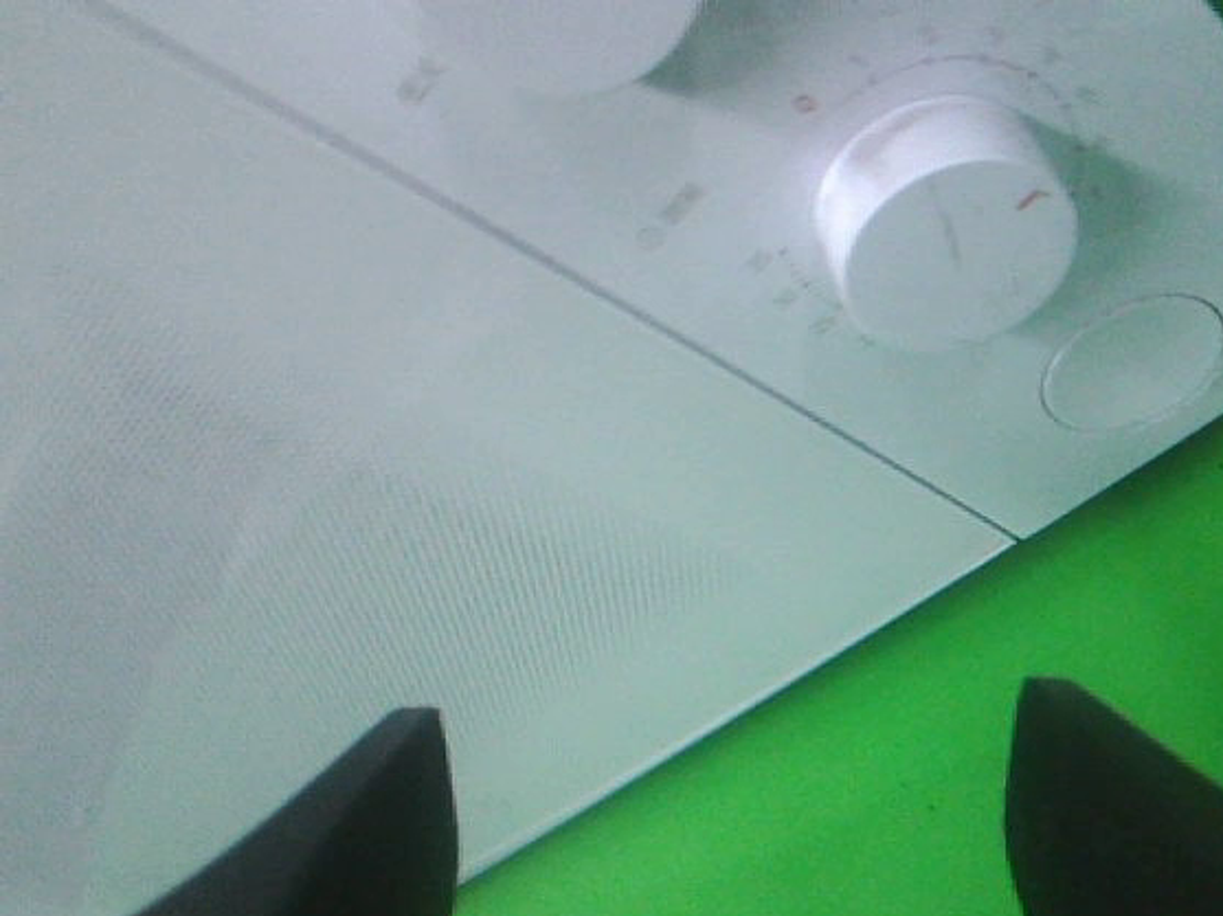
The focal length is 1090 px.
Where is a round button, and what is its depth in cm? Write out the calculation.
Pixel: (945, 209)
Opposite edges: (835, 277), (1053, 168)
Apparent span = √((1053 - 835)² + (277 - 168)²) = 244 px
True span ≈ 3.5 cm
Distance from the camera = focal length · true span / apparent span = 1090 · 3.5 / 244 = 15.6 cm
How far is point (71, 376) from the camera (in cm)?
17.7
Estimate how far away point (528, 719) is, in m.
0.272
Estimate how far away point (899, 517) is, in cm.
22.7
